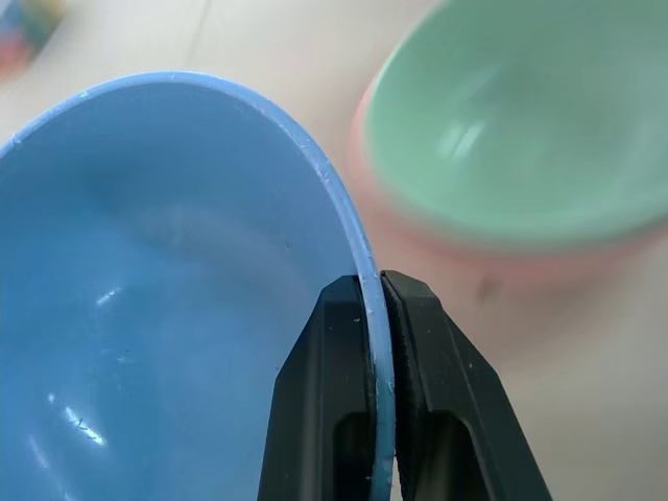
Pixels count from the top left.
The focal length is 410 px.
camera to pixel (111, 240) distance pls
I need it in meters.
Roughly 0.146 meters from the viewpoint.
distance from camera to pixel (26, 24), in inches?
Close to 17.6 inches.
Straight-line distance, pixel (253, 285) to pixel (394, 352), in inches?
Around 2.7 inches, point to point.
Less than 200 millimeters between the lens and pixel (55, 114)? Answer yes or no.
yes
